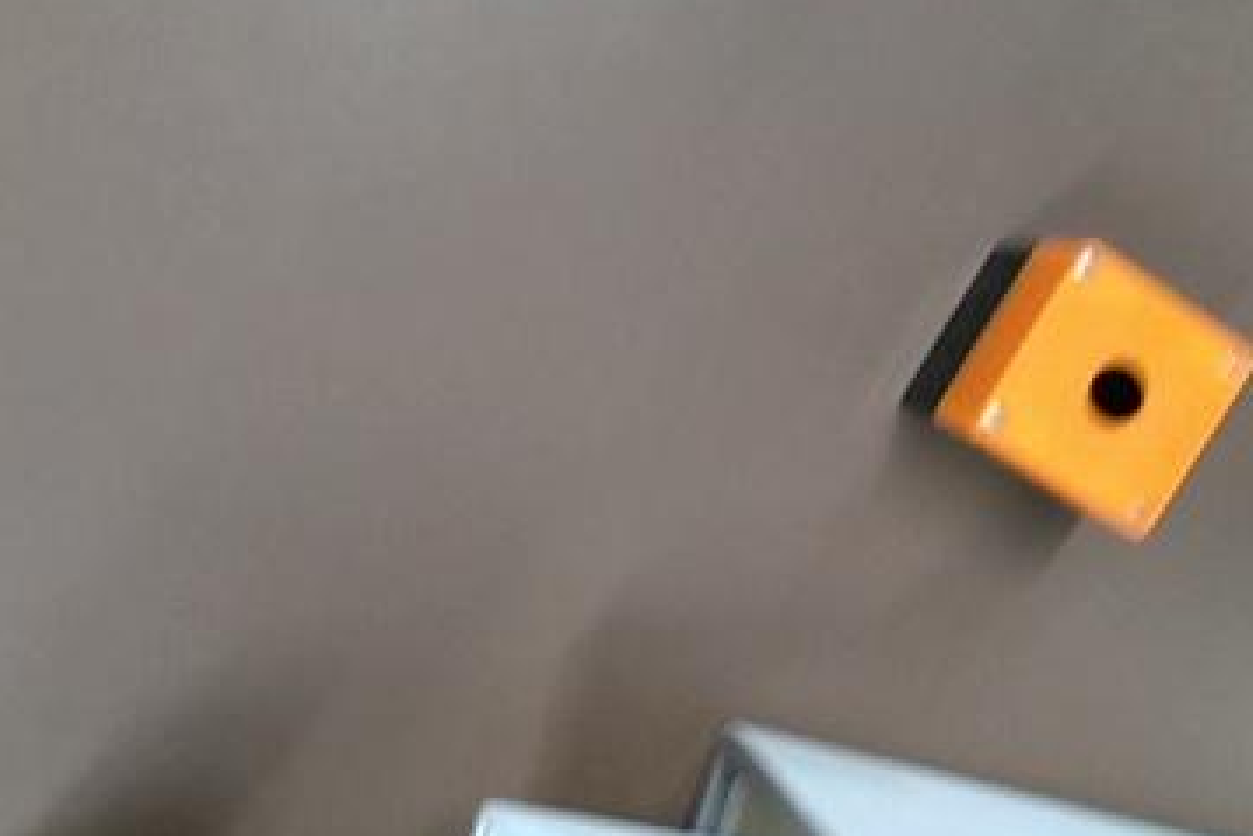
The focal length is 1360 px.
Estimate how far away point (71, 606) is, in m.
0.477
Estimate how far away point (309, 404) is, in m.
0.475
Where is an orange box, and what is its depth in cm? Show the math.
Location: (1076, 372)
Edges: (967, 302), (1202, 447)
Span in the image = √((1202 − 967)² + (447 − 302)²) = 276 px
True span ≈ 9.6 cm
Distance from the camera = focal length × true span ÷ span in the image = 1360 × 9.6 ÷ 276 = 47.3 cm
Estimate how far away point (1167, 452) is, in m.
0.458
